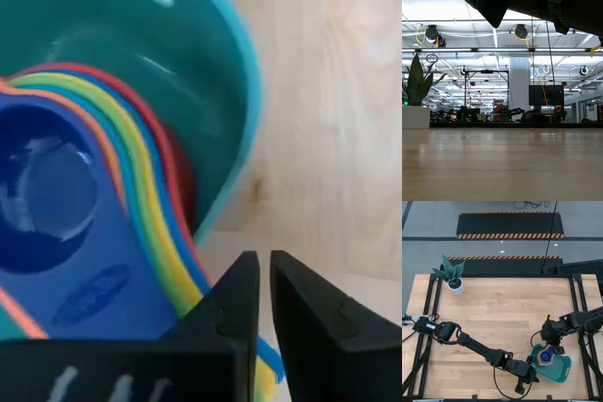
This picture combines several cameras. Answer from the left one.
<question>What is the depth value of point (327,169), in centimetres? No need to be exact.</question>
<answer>15 centimetres, roughly.</answer>
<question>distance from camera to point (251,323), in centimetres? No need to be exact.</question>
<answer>6 centimetres, roughly.</answer>
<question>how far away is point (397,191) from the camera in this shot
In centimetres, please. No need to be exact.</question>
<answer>Close to 15 centimetres.</answer>
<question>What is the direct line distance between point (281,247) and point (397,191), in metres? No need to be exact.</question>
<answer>They're about 0.05 metres apart.</answer>
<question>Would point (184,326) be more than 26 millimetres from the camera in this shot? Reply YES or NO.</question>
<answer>YES</answer>
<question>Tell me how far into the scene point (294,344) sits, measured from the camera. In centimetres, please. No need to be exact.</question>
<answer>8 centimetres or so.</answer>
